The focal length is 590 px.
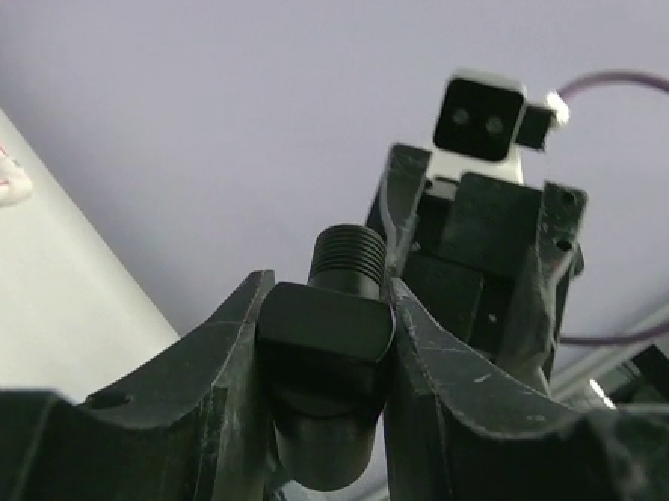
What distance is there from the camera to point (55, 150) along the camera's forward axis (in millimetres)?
833

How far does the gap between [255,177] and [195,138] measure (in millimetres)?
101

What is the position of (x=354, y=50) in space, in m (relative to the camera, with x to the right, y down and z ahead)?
(0.026, -0.266, 0.769)

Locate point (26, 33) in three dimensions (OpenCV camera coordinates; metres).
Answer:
(-0.437, -0.307, 0.804)

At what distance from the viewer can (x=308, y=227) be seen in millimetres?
822

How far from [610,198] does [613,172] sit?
0.03 metres

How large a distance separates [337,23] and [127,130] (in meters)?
0.33

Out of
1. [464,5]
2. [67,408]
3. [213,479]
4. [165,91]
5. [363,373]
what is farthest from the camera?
[165,91]

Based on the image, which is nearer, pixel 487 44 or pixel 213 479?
pixel 213 479

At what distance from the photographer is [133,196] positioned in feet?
2.74

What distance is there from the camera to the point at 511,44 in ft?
2.46

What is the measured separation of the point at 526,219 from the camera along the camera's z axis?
0.28m

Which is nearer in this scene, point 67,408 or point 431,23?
point 67,408

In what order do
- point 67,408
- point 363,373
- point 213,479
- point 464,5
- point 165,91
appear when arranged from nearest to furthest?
point 67,408 → point 213,479 → point 363,373 → point 464,5 → point 165,91

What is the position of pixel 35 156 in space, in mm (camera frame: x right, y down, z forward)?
(-403, -127, 775)

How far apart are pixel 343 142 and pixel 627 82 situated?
1.220 ft

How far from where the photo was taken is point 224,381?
83 mm

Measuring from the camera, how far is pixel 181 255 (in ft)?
2.78

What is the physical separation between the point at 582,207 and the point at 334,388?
194 millimetres

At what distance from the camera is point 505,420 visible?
4.0 cm

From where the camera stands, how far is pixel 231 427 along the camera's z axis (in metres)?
0.08

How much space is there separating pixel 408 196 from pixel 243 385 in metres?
0.19

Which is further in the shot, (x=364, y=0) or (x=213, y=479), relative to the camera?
(x=364, y=0)
